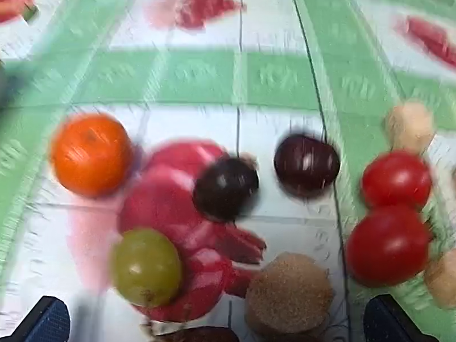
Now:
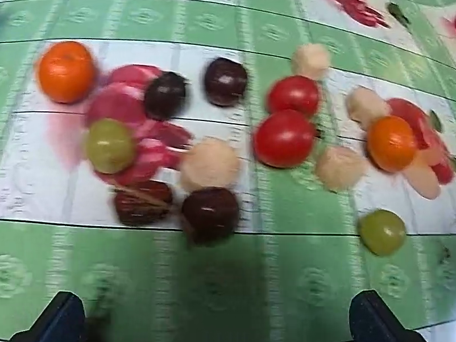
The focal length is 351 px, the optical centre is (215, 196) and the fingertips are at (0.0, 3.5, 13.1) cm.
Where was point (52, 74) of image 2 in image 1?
[71, 161]
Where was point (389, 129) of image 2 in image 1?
out of view
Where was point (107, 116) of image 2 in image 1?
[145, 221]
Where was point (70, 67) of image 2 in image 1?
[94, 152]
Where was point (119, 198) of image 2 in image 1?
out of view
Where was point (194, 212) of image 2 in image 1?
out of view
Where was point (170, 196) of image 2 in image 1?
out of view
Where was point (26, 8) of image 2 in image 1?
[53, 65]
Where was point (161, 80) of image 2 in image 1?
[219, 167]
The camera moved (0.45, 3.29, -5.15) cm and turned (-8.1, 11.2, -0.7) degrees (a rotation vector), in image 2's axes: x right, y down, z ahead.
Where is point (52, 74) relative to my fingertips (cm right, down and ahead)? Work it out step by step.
In image 1: (71, 161)
Lens distortion: too large to triangulate
Depth ≈ 16.5 cm
Right of the camera ≈ -8.8 cm
Down from the camera ≈ -6.6 cm
Offset = (right, down, depth) − fingertips = (-8.8, -6.6, 16.5) − (0.0, 3.5, 13.1) = (-8.8, -10.1, 3.4) cm
If I closed now, would that point be between the fingertips? no
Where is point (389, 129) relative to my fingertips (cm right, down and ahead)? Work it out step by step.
In image 1: out of view, so can't triangulate
Depth ≈ 19.2 cm
Right of the camera ≈ 10.5 cm
Down from the camera ≈ -4.1 cm
Offset = (right, down, depth) − fingertips = (10.5, -4.1, 19.2) − (0.0, 3.5, 13.1) = (10.5, -7.6, 6.1) cm
If I closed now, would that point be between the fingertips? no
